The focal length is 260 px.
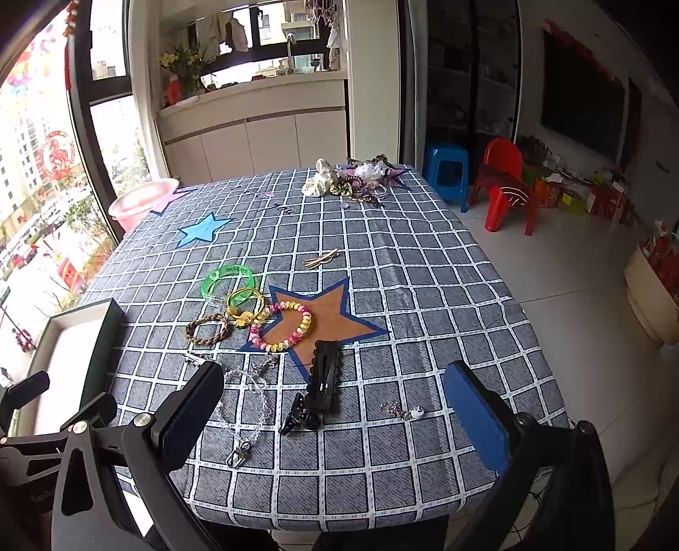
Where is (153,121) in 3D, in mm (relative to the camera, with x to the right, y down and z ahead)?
(-1042, -982, 1012)

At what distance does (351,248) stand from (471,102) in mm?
1795

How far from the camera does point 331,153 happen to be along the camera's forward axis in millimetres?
1393

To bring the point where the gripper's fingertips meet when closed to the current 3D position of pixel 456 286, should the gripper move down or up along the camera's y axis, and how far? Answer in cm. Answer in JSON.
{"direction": "up", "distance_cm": 4.0}

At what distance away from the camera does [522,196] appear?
1186 mm

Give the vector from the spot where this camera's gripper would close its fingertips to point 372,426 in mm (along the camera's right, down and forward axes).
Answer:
(35, 86, 79)

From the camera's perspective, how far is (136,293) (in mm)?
347

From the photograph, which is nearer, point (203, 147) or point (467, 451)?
point (467, 451)

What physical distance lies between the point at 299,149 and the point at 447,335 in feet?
4.693

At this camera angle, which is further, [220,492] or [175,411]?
[220,492]

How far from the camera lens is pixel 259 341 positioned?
27.3cm

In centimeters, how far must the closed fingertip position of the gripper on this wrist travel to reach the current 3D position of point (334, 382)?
12.1

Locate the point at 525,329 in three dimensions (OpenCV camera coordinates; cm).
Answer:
(24.1, 5.0, 25.9)

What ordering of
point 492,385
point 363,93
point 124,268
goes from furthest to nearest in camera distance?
point 363,93 > point 124,268 > point 492,385

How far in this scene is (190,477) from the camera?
0.167 m

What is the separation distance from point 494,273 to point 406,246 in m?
0.146

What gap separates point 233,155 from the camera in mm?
1333

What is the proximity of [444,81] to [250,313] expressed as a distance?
188.4 cm

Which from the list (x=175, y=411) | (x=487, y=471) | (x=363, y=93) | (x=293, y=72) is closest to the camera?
(x=175, y=411)

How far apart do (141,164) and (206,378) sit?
1.797m

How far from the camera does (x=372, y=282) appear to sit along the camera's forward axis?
1.108 feet

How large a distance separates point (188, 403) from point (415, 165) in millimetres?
1552

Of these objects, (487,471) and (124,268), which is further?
(124,268)

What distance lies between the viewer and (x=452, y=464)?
0.172m

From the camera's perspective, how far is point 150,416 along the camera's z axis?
0.204 feet

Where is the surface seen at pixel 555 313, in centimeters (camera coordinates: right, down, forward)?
(109.3, 11.5, 93.1)

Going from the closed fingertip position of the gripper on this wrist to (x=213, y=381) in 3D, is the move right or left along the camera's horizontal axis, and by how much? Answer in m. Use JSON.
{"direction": "left", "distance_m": 0.049}
